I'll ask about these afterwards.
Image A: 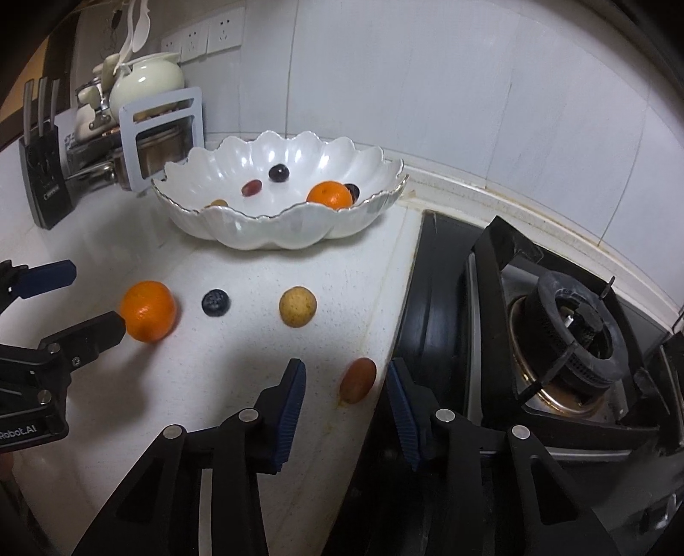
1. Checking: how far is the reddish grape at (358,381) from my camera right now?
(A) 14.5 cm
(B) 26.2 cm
A
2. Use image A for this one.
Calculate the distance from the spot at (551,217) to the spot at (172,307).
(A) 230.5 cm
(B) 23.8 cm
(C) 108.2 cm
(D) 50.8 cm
D
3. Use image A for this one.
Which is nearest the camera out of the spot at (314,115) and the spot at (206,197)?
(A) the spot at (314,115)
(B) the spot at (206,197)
B
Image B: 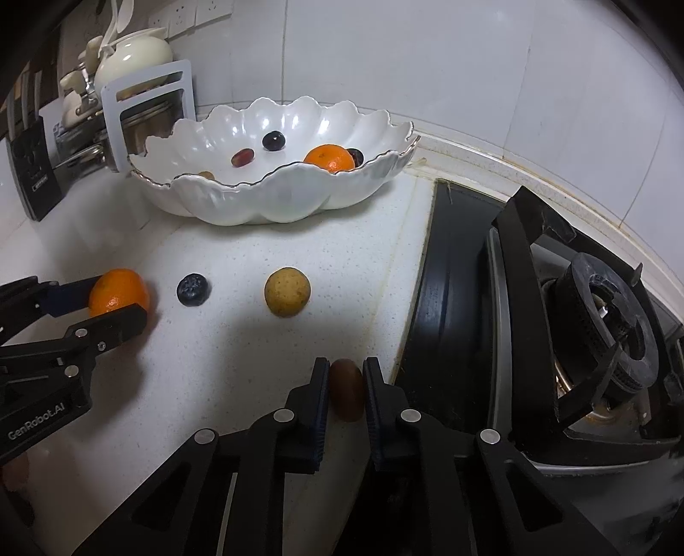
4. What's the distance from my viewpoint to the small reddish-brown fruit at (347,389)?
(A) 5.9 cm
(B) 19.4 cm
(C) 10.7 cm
C
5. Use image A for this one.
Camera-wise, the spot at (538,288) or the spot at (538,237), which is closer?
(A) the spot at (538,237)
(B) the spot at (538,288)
B
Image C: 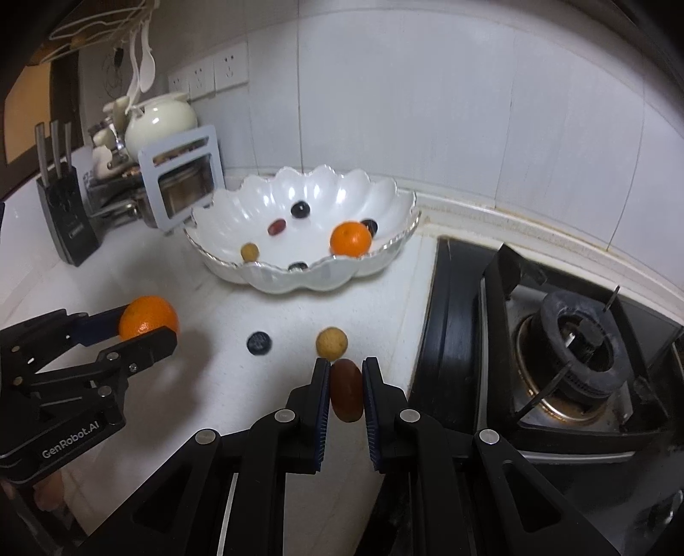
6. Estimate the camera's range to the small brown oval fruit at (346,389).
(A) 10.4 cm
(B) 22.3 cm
A
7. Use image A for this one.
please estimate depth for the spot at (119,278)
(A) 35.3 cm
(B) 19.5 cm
B
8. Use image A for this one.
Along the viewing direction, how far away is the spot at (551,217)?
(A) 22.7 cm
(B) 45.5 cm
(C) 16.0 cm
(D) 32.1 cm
D
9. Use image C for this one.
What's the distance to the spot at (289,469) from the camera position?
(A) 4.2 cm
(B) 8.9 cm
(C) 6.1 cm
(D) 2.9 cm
C
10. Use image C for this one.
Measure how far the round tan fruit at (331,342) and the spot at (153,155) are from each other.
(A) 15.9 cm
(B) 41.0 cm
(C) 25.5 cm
B
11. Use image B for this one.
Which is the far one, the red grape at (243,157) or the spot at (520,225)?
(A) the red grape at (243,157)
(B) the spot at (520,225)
A
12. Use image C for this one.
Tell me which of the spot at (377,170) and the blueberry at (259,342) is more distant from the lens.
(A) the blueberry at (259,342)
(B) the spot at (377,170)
B
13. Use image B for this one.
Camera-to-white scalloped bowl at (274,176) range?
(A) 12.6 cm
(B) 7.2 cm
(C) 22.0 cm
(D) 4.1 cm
A
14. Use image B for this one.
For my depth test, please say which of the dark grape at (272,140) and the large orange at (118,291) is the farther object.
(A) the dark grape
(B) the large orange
A
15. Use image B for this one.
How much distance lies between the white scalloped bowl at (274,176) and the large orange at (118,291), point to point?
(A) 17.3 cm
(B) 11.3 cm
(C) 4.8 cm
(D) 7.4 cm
B
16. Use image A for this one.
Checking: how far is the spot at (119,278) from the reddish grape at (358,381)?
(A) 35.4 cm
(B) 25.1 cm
B
